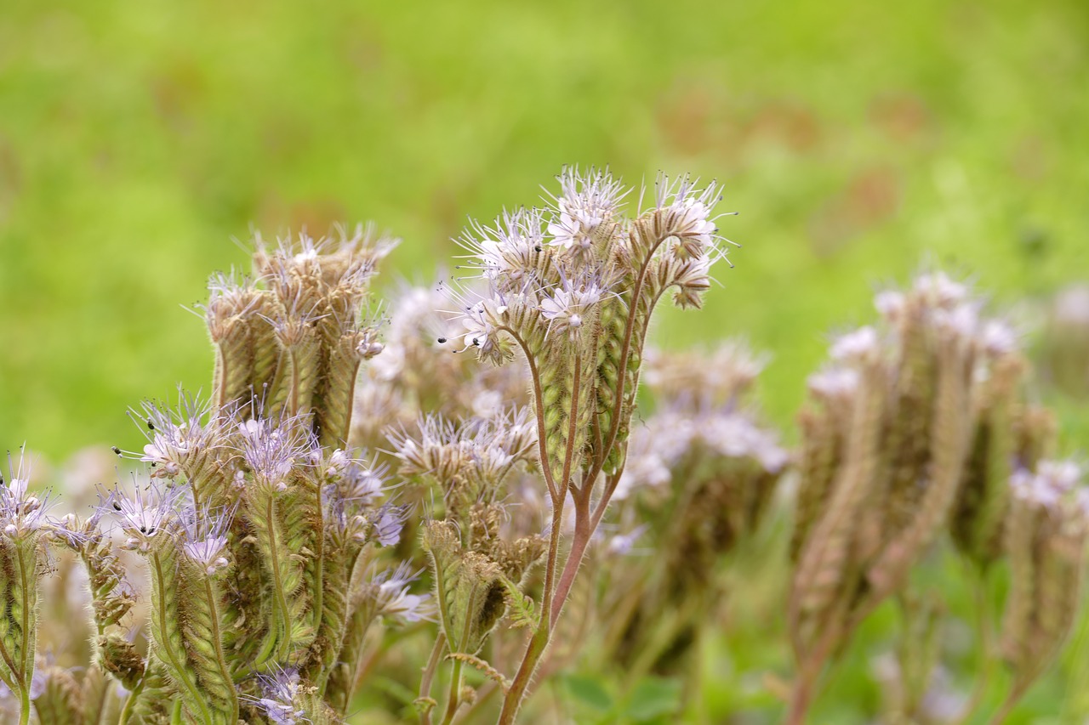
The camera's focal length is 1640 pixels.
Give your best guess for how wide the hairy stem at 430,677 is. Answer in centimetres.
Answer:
0.2 centimetres
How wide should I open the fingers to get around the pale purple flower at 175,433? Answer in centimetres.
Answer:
1.5 centimetres
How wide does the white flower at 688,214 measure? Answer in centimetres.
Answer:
1.3 centimetres
